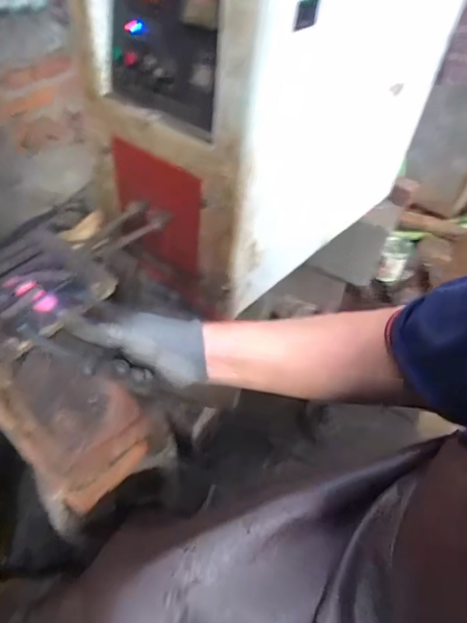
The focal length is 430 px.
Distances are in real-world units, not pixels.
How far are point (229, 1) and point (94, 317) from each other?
0.380 m

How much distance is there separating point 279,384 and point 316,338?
0.188ft

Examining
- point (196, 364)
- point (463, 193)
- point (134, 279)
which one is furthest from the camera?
point (463, 193)

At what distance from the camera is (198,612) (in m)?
0.363

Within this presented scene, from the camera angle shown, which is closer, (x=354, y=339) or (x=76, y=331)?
(x=354, y=339)

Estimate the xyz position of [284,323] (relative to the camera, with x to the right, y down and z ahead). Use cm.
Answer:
(4.8, 1.2, 43.7)

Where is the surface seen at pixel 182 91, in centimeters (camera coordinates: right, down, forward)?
(-6.7, -27.6, 52.6)

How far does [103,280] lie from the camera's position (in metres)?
0.566

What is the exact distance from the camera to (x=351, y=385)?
41.5cm

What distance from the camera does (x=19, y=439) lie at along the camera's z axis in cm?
53.0

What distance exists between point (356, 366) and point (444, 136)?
137.0cm

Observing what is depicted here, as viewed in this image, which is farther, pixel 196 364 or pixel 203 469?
pixel 203 469

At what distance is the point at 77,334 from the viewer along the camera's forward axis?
1.707ft

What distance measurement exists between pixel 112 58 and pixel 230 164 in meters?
0.245

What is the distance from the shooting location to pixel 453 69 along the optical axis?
80.4 centimetres

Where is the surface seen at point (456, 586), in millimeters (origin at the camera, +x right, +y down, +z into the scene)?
(141, 177, 299)

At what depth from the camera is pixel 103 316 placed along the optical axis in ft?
1.768

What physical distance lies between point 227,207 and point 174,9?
23.1 centimetres

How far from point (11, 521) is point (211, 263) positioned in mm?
599

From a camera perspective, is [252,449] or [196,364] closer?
[196,364]

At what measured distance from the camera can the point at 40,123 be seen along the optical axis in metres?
1.181

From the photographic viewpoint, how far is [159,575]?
363 mm

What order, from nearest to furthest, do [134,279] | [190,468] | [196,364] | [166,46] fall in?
[196,364]
[166,46]
[134,279]
[190,468]
